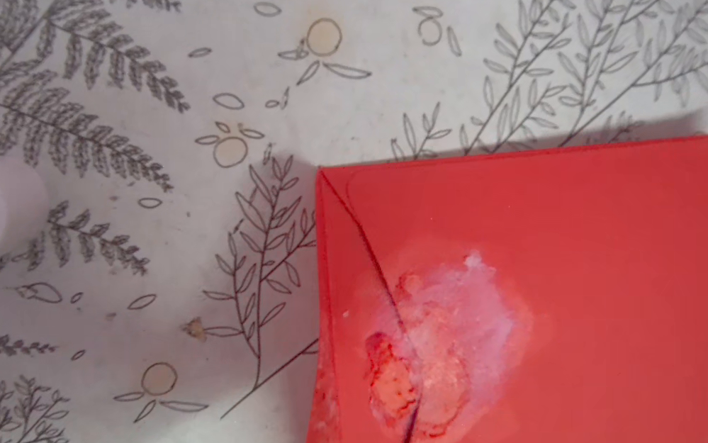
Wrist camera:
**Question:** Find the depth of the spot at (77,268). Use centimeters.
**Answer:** 10.4 centimeters

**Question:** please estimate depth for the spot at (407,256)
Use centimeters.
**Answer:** 11.5 centimeters

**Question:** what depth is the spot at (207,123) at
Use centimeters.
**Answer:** 10.6 centimeters

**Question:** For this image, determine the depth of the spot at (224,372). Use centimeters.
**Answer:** 11.4 centimeters

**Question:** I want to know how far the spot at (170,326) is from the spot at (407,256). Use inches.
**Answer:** 2.3 inches

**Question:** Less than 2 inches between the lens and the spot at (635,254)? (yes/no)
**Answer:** no

